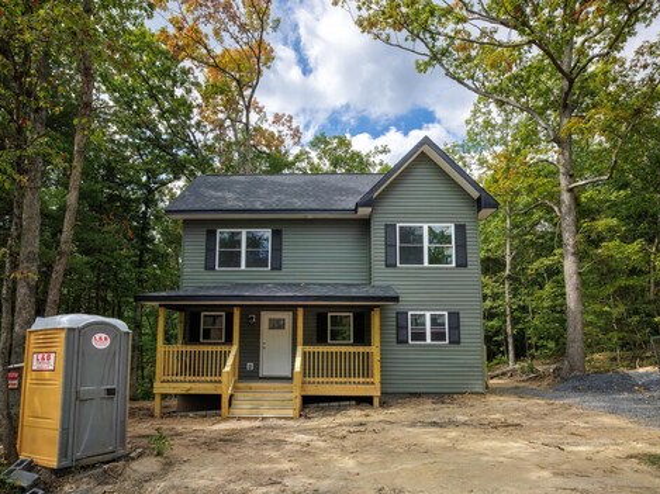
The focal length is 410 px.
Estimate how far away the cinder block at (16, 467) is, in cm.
489.8
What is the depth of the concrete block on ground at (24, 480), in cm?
458.2
